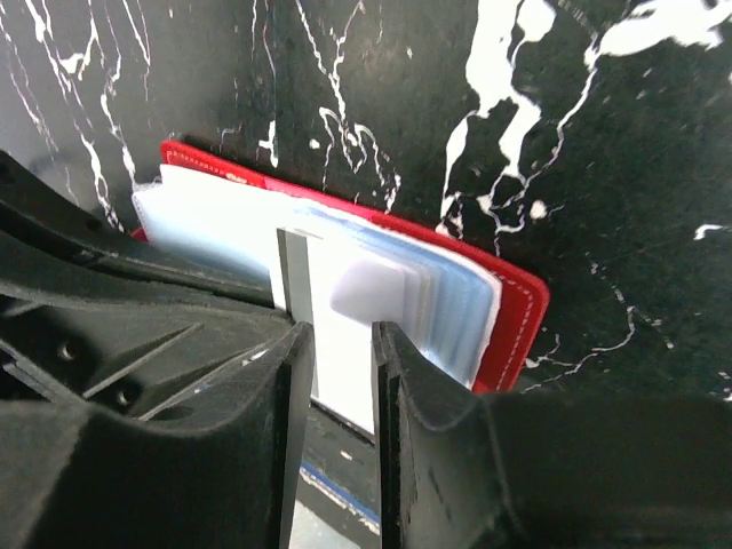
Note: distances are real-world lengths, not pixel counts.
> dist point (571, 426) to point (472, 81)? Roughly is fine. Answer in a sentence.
It comes to 9cm.
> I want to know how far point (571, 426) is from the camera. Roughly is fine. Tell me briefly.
Roughly 3cm from the viewpoint.
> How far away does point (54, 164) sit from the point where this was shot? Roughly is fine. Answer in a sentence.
The depth is 26cm.
